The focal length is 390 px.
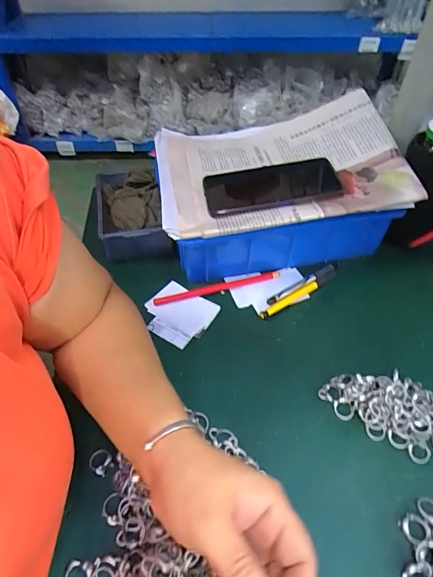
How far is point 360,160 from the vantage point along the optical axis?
48.3 cm

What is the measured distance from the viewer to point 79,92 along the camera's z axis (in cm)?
224.3

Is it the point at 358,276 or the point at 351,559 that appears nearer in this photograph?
the point at 351,559

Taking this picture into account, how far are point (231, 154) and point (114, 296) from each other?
0.297 metres

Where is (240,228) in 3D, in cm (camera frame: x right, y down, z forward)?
(2.7, -6.7, 43.1)

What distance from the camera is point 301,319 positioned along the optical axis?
46.9cm

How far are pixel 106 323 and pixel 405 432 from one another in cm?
30.1

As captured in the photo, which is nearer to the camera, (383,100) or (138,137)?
(383,100)

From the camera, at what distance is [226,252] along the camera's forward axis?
534mm

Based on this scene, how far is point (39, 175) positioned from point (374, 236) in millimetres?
414

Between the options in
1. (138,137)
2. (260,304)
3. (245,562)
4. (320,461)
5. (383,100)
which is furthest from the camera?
(138,137)

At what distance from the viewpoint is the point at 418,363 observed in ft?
1.441

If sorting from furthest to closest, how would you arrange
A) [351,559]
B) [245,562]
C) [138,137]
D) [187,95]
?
[187,95] > [138,137] > [351,559] > [245,562]

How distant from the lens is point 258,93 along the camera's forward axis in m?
2.365

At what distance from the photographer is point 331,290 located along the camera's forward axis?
19.69 inches

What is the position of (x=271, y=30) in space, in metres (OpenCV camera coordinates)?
(0.315, -1.479, 2.208)

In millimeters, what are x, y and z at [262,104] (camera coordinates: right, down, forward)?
(281, -1130, 2368)

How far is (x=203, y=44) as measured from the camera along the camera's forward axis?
224.2cm

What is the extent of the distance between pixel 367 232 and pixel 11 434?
0.445m

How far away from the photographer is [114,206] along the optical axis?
1.757 ft

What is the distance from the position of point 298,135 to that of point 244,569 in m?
0.514

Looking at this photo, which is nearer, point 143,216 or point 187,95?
point 143,216

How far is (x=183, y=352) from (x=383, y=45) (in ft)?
6.292
